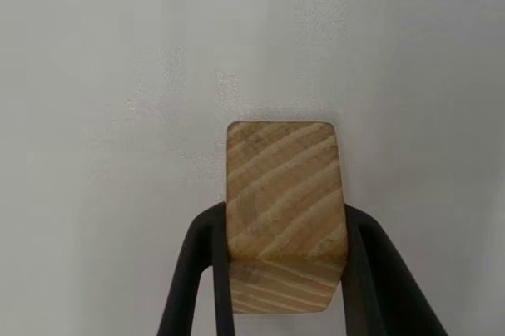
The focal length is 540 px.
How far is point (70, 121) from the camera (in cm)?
14.3
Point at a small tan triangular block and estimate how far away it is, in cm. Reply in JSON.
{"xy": [287, 188], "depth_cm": 11.6}
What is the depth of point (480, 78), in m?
0.128
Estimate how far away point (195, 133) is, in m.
0.141
